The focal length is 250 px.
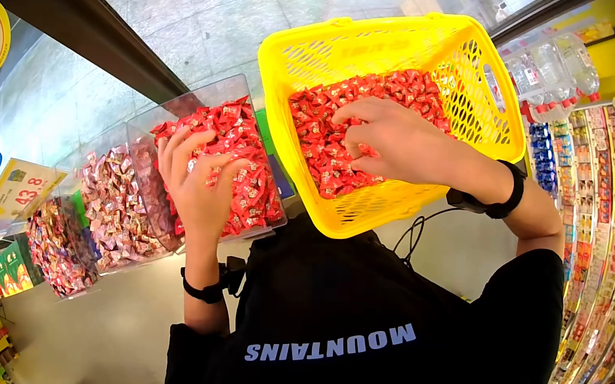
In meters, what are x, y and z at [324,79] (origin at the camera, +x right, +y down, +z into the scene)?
(0.040, -0.244, 0.492)

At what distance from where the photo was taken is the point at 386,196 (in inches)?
15.69

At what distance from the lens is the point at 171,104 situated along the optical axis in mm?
440

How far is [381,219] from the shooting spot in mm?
330

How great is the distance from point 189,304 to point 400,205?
1.227 ft

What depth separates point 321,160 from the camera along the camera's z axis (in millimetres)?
506

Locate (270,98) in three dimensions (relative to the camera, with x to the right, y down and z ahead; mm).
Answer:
(-48, -122, 301)

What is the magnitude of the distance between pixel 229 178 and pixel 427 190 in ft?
0.978

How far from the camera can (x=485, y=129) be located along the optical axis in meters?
0.444

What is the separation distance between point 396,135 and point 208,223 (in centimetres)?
23.2

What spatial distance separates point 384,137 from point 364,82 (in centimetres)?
34.2

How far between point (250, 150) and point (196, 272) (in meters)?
0.250

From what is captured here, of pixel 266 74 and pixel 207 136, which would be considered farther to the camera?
pixel 266 74

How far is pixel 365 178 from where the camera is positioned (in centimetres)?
48.9

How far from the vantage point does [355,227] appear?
331 millimetres

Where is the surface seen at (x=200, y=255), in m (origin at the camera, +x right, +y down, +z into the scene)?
(-0.141, 0.085, 0.295)

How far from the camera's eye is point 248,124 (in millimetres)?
474

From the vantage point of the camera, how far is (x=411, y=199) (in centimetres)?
34.9

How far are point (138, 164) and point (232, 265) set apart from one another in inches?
12.18
